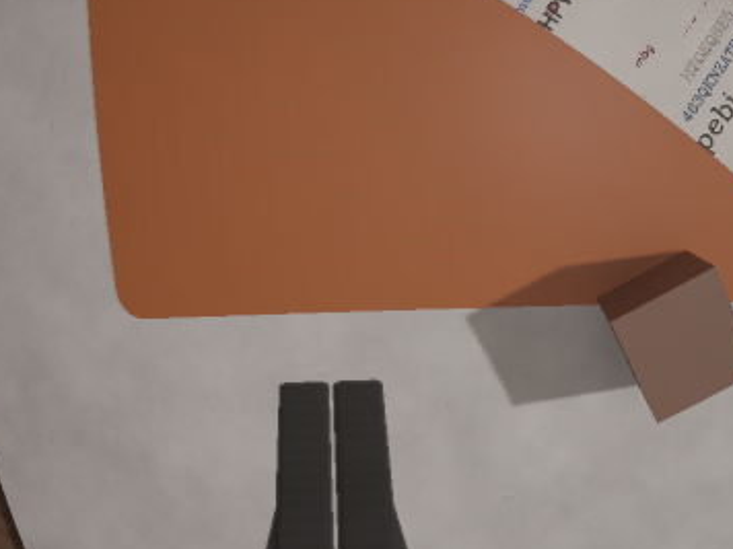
In this image, the depth of the cube seen at [678, 334] is roughly 238 millimetres.
Going straight from the surface at [176, 535] to the surface at [711, 529] covers 292 millimetres.
Going straight from the cube seen at [678, 334] to the surface at [731, 527] covers 132 millimetres.
Checking the surface at [176, 535] against the surface at [731, 527], the one with less depth is the surface at [731, 527].
The direct distance between the surface at [268, 241] and the surface at [373, 194] works out to 55 millimetres.
